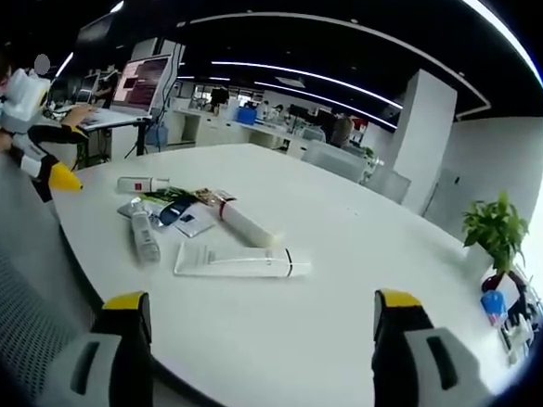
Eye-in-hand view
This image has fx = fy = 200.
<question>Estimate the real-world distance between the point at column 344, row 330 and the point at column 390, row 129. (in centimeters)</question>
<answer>~563.4 cm</answer>
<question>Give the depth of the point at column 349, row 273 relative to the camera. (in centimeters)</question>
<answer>~31.7 cm</answer>
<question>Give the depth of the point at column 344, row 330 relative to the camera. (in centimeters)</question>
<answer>~20.2 cm</answer>
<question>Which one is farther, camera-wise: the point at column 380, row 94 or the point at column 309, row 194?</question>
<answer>The point at column 380, row 94</answer>
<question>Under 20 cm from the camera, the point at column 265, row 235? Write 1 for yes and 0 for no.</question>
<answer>0</answer>
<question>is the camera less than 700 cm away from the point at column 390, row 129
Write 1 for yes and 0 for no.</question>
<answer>1</answer>
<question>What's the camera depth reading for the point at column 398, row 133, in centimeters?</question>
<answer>~226.1 cm</answer>
